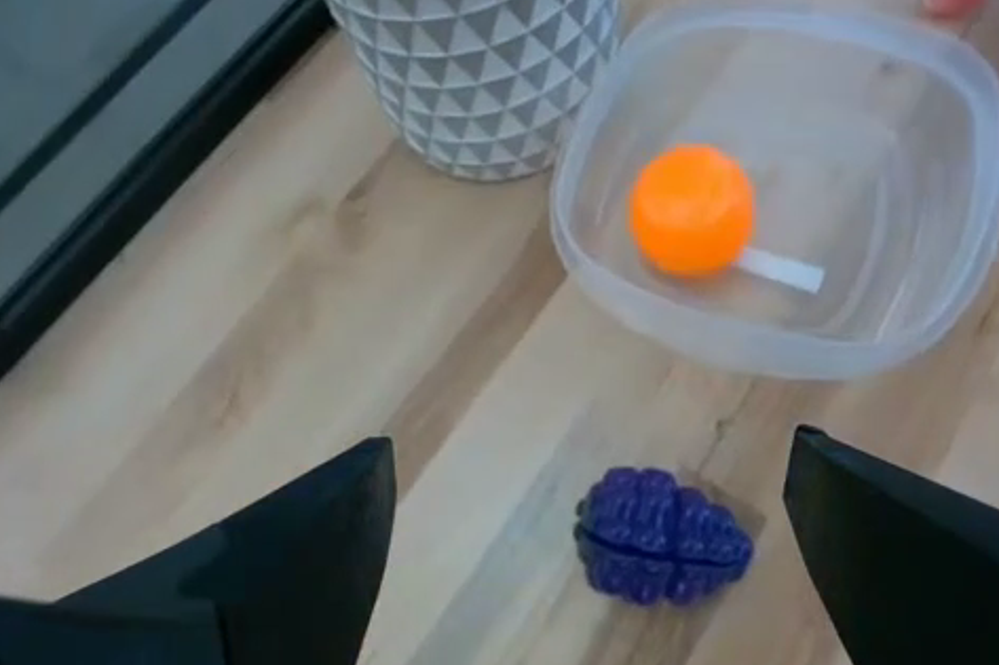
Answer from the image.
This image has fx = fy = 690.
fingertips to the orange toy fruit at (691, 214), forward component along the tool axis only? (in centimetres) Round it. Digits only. 18
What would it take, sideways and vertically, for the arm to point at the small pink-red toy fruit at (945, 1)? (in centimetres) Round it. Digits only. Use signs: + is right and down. 20, -10
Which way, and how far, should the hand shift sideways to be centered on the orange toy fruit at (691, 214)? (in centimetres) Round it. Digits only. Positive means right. 6
